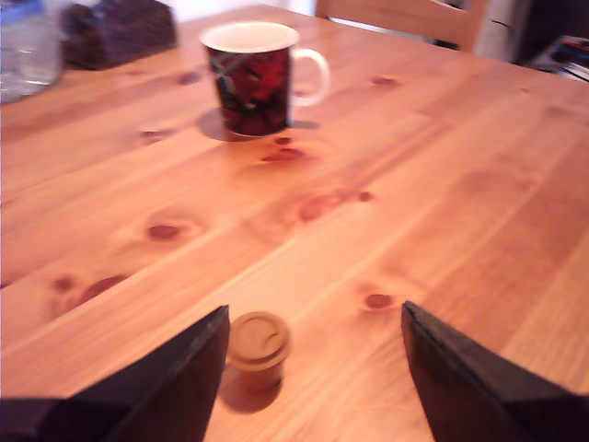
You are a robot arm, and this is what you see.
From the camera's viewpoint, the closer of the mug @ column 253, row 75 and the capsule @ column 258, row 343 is the capsule.
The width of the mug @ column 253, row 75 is 9.7 centimeters.
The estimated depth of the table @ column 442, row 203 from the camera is 30.9 centimeters.
